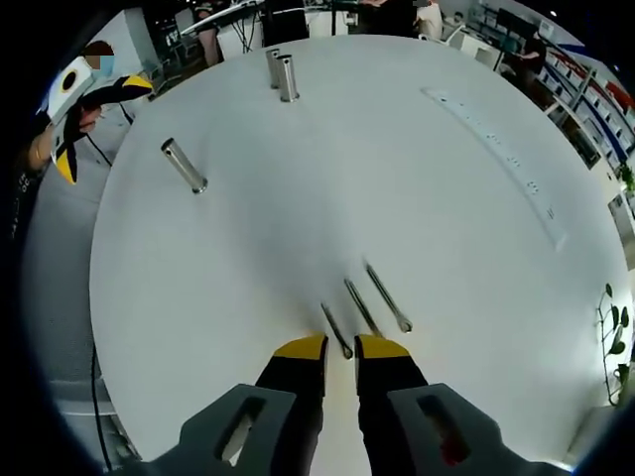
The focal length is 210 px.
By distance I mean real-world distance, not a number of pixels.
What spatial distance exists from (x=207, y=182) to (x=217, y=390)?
7.20 inches

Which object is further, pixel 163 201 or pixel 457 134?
pixel 457 134

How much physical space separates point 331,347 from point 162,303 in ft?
0.478

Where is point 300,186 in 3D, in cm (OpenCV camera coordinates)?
(-2.5, -4.6, 16.7)

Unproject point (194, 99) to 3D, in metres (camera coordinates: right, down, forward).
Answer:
(-0.255, -0.269, 0.262)

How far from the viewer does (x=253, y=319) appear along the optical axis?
12.9 cm

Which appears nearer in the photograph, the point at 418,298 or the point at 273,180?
the point at 418,298

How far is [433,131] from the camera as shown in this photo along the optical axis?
0.649 feet

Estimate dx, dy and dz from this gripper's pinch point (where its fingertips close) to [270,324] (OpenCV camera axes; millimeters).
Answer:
(-44, -7, 2)

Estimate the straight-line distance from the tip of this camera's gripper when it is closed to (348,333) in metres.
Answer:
0.008

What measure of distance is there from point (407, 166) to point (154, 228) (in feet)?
0.846

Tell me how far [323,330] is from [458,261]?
0.368 ft

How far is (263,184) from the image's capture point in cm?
17.0

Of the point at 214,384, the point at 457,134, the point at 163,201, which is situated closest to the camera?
the point at 214,384

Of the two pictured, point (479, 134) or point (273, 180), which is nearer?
point (273, 180)

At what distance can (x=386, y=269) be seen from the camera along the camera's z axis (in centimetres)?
14.0

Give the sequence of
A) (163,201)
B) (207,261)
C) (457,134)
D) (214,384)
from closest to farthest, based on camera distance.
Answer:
(214,384), (207,261), (163,201), (457,134)

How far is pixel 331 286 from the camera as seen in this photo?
13.7 cm

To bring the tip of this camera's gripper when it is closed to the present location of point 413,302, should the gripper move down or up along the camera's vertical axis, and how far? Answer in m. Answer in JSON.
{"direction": "up", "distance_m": 0.021}

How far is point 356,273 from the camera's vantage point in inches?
5.50

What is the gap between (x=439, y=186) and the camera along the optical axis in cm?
16.6

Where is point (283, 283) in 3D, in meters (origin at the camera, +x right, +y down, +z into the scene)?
(-0.032, 0.027, 0.138)

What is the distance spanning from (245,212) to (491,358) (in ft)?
0.762

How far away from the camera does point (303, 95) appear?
228 millimetres

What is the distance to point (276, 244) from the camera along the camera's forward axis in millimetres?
149

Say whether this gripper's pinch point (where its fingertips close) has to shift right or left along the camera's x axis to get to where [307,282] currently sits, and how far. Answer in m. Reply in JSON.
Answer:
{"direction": "left", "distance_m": 0.020}

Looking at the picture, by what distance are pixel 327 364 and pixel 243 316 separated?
6.5 cm
